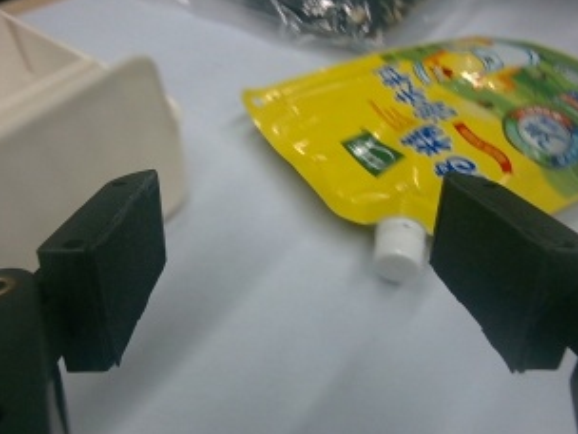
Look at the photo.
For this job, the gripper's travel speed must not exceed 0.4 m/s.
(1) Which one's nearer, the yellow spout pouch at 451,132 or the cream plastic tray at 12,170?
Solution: cream plastic tray
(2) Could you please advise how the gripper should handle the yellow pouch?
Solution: Please grip it gently and avoid squeezing it hard, as the flexible packaging could deform or leak.
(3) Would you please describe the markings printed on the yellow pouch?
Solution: It has large blue characters with white outlines, along with a green logo, a red banner and a round emblem.
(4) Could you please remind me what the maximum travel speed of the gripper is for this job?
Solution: The maximum travel speed of the gripper is 0.4 m/s.
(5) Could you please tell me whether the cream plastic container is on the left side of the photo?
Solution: Yes, the cream plastic container is on the left side.
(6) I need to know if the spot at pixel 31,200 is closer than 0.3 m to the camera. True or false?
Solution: True.
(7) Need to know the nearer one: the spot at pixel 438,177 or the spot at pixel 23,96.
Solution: spot at pixel 438,177
